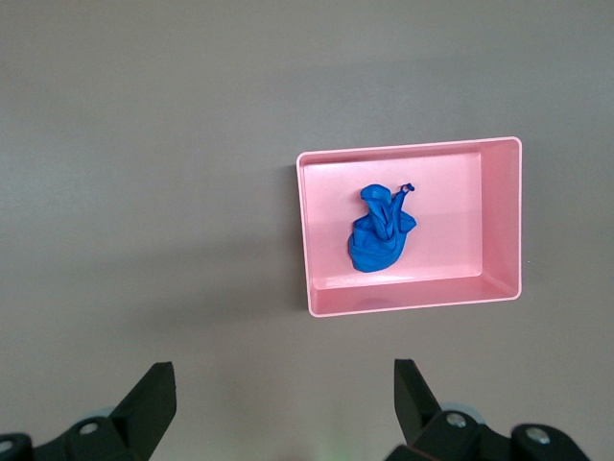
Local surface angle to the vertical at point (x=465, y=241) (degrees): 90
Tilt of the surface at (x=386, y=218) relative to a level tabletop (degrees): 15
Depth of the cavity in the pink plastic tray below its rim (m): 0.087
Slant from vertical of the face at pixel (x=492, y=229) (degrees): 7
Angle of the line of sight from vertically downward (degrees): 9
